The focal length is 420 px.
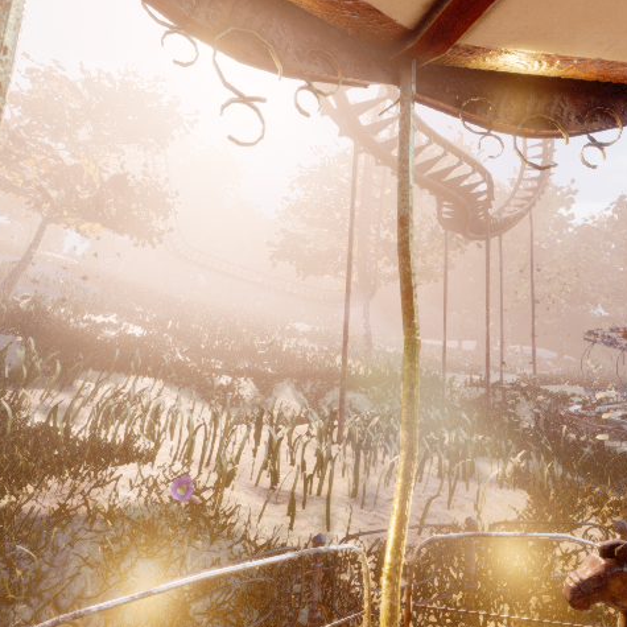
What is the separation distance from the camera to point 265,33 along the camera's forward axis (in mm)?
2198

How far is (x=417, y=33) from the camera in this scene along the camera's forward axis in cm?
216

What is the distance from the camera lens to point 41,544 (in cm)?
574

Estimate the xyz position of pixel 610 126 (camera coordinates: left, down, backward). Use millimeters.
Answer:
(-2112, -1334, -2757)

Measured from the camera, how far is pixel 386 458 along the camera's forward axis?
10.2 meters

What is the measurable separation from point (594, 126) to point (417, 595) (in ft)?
18.4

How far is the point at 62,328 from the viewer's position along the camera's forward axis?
2223 centimetres

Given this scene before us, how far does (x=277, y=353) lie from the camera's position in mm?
28594

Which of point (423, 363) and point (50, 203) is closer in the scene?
point (50, 203)

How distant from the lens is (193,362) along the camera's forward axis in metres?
22.8

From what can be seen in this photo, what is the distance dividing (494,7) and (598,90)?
130 cm

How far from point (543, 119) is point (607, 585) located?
2.60 meters

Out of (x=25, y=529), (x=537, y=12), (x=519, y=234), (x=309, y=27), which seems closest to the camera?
(x=537, y=12)

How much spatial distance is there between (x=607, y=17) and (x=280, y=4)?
5.70 ft

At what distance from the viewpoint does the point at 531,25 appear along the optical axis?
2.05 m

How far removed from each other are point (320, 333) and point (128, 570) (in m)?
41.9

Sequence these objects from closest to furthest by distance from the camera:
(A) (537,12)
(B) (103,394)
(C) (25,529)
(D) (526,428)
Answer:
1. (A) (537,12)
2. (C) (25,529)
3. (B) (103,394)
4. (D) (526,428)

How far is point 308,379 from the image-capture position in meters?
21.0

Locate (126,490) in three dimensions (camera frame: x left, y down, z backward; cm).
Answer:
(272, 254, -668)

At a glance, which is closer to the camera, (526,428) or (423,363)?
(526,428)

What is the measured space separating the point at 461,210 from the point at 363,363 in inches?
790

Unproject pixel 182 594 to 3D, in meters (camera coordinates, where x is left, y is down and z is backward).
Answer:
(1.57, 3.39, -5.65)

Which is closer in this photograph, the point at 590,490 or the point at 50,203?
the point at 590,490
